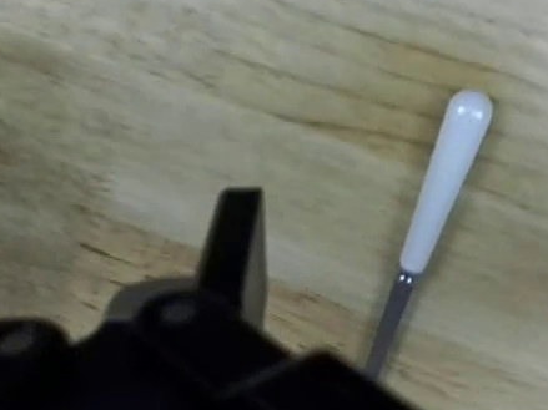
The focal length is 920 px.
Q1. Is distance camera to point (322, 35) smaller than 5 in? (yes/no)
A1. no

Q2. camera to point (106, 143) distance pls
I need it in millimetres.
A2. roughly 311 mm

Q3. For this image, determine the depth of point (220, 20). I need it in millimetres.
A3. roughly 297 mm

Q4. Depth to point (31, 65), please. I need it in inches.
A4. roughly 12.3 in

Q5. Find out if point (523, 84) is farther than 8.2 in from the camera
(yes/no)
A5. yes

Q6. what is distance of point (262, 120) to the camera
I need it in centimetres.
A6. roughly 29.9 cm

